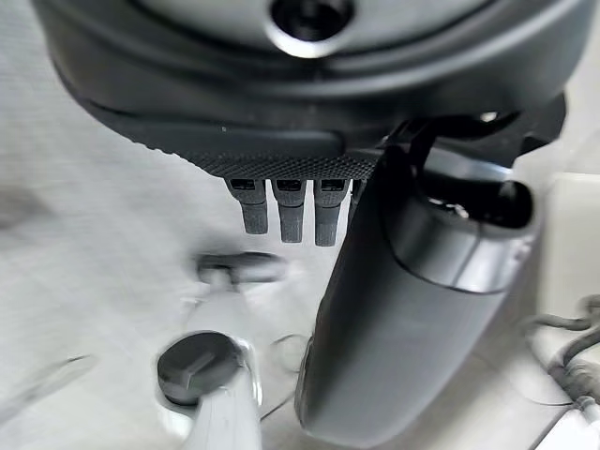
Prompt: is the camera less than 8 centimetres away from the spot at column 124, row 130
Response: yes

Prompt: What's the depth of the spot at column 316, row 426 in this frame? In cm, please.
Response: 10.9 centimetres

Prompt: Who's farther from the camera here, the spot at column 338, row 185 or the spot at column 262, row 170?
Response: the spot at column 338, row 185

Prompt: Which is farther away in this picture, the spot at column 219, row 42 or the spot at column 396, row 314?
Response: the spot at column 396, row 314

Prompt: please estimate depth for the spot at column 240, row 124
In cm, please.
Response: 5.7 centimetres

